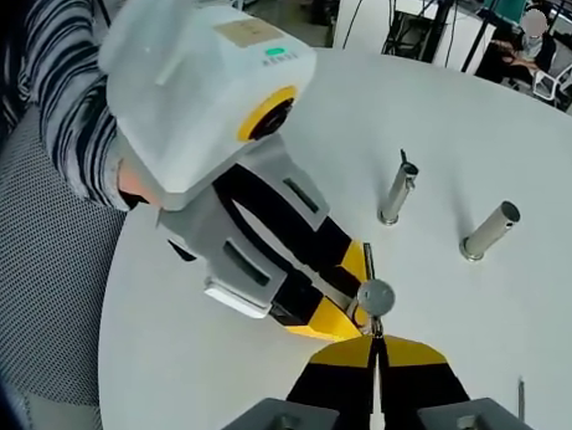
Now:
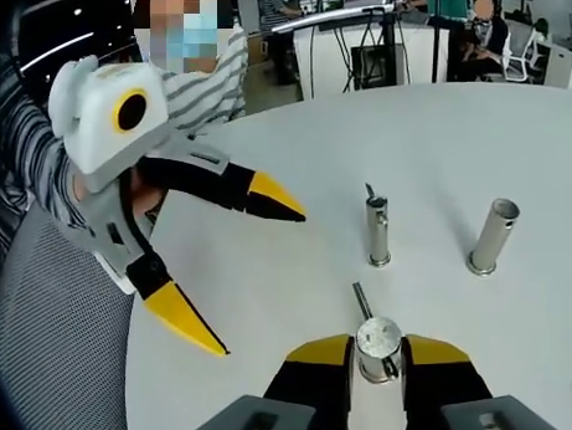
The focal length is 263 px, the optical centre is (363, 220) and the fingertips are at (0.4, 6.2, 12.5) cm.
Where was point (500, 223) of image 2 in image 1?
[503, 221]
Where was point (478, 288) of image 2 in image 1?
[462, 272]
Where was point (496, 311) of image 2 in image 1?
[473, 296]
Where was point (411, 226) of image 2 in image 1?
[421, 197]
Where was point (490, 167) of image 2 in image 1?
[502, 169]
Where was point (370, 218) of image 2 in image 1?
[398, 180]
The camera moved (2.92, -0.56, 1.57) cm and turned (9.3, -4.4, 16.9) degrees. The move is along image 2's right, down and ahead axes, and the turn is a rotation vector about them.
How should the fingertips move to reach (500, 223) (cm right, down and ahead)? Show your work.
In image 1: (503, 221)
Lens distortion: too large to triangulate
Estimated depth ~ 15.2 cm
Right of the camera ~ 8.8 cm
Down from the camera ~ 0.2 cm
From the fingertips = (right, down, depth) - fingertips = (8.8, 0.2, 15.2) - (0.4, 6.2, 12.5) = (8.4, -6.0, 2.7) cm
Between the fingers? no
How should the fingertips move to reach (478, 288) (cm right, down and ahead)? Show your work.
In image 1: (462, 272)
Lens distortion: too large to triangulate
Estimated depth ~ 18.4 cm
Right of the camera ~ 8.9 cm
Down from the camera ~ 5.3 cm
From the fingertips = (right, down, depth) - fingertips = (8.9, 5.3, 18.4) - (0.4, 6.2, 12.5) = (8.5, -0.9, 5.9) cm
Between the fingers? no
